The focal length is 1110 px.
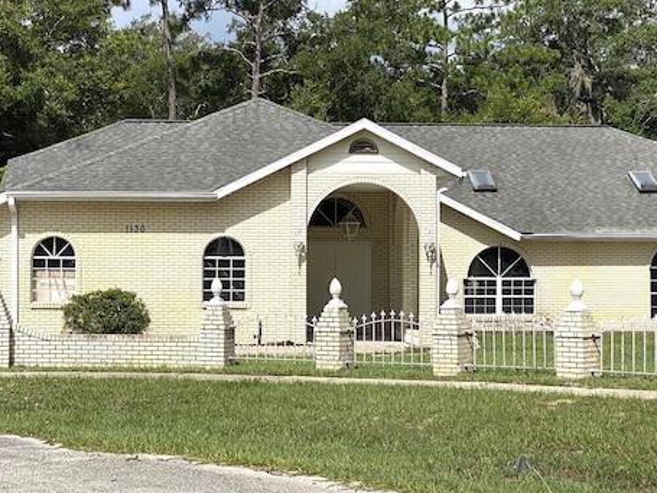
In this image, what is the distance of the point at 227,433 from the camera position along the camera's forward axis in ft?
41.1

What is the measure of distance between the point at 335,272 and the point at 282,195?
3.48 m

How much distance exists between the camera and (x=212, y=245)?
23.4 m

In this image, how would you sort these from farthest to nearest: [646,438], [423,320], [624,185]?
1. [624,185]
2. [423,320]
3. [646,438]

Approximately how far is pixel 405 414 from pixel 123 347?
22.1 ft

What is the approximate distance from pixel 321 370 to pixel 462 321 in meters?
2.34

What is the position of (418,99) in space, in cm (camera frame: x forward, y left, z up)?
(4384, -353, 580)

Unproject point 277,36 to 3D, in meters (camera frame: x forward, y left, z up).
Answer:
(45.53, 2.07, 8.56)

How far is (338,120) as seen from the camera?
4393 cm

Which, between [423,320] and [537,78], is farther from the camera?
[537,78]

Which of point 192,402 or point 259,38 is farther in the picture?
point 259,38

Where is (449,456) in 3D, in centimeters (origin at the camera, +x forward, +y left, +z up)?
(1086, -118, -204)

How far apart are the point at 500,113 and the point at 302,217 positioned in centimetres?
2219

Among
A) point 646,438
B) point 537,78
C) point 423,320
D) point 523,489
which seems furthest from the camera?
point 537,78

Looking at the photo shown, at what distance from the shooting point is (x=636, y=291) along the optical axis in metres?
26.3

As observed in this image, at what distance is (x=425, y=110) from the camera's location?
145 ft

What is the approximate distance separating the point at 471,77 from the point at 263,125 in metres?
21.2

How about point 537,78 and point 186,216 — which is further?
point 537,78

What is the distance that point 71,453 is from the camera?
11331mm

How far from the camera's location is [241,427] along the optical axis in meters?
12.9

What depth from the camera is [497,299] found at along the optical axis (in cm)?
2603

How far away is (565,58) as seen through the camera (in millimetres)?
60311

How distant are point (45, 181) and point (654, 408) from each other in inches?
566
